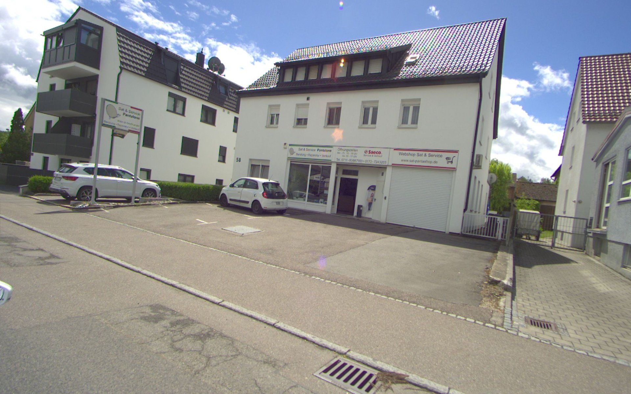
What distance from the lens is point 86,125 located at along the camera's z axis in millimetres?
23042

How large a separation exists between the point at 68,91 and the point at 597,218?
2973 centimetres

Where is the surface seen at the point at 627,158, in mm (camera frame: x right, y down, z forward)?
(10529, -1561, 10986)

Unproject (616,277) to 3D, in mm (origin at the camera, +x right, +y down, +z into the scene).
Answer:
(8922, 2053, 9664)

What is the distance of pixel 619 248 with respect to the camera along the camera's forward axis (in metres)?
10.6

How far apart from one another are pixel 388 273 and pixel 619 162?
429 inches

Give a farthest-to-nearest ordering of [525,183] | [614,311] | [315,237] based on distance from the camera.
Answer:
[525,183]
[315,237]
[614,311]

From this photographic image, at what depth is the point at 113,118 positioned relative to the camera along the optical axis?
13.0 m

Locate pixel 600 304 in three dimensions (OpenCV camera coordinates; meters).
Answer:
(5.57, 1.86, 6.36)

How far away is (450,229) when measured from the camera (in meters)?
14.6

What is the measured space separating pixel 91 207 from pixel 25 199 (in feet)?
14.6

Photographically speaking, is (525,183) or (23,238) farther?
(525,183)

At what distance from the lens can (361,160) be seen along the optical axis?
16810 millimetres

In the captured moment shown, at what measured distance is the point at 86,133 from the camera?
2313cm

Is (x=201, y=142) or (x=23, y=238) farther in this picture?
(x=201, y=142)

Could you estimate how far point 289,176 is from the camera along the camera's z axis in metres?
19.3

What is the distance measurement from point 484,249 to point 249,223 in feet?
27.0

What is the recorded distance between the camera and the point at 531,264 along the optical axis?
10489 millimetres

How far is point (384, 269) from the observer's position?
7.09m

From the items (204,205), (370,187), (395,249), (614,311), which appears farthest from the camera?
(370,187)

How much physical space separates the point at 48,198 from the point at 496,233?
20247 mm

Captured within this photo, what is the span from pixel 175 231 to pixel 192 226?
3.60 ft

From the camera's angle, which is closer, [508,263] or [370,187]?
[508,263]
